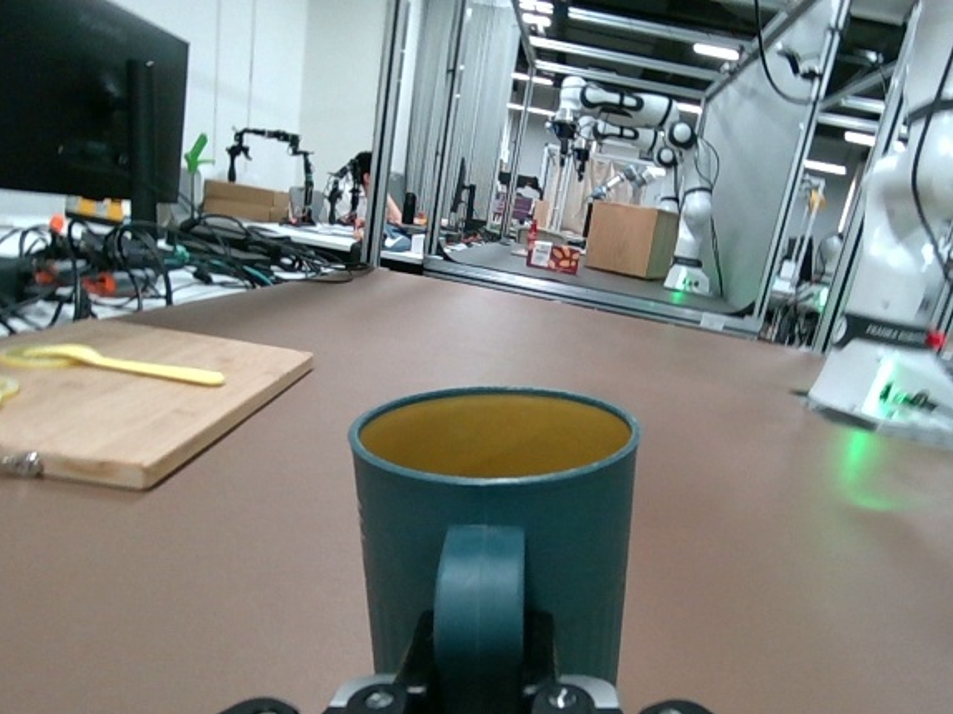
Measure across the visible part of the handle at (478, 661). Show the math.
Physical size ≈ 1.8 cm
Opposite edges: (435, 661), (522, 661)
Size in pixels = 522 - 435 = 87 px
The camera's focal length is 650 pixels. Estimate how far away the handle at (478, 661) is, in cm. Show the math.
Distance from the camera = focal length · physical size / size in pixels = 650 · 1.8 / 87 = 13.4 cm
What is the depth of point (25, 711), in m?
0.23
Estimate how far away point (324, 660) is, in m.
0.28
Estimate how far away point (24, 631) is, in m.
0.26
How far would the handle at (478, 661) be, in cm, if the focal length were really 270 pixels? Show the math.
Distance from the camera = focal length · physical size / size in pixels = 270 · 1.8 / 87 = 5.6 cm
